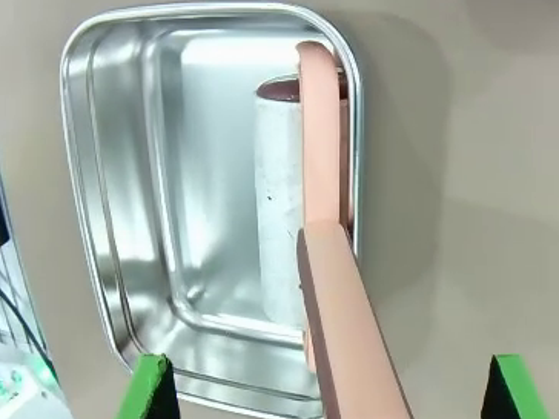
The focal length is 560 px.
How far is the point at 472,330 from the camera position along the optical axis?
260 millimetres

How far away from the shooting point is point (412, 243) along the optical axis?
254 mm

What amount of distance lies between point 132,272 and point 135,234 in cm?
2.0

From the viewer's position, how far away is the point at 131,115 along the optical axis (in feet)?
0.86

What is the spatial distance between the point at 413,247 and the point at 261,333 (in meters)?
0.10

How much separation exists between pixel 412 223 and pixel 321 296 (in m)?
0.11

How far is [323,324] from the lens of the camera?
143 mm

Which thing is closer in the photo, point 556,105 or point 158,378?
point 158,378

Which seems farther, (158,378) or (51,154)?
(51,154)

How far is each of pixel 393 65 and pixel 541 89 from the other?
0.06 metres

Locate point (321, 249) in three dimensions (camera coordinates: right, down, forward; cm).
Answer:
(1.3, 1.3, 17.8)

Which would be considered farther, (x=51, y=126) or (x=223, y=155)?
(x=51, y=126)

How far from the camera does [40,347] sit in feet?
2.02

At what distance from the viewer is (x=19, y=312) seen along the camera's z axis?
0.61 metres

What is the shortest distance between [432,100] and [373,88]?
0.03 m

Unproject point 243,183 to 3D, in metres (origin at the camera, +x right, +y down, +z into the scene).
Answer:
(-0.018, -0.013, 0.273)

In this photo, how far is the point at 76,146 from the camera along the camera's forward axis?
23.1 centimetres

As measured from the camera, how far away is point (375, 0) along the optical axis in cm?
21.9

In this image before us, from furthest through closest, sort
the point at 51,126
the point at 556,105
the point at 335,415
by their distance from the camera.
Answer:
the point at 51,126, the point at 556,105, the point at 335,415

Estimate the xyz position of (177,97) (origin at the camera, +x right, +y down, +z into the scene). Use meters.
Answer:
(-0.050, -0.055, 0.267)

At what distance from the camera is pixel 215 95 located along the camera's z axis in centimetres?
26.0

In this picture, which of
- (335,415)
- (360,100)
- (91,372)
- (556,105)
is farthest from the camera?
(91,372)

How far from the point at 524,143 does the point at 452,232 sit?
0.174ft
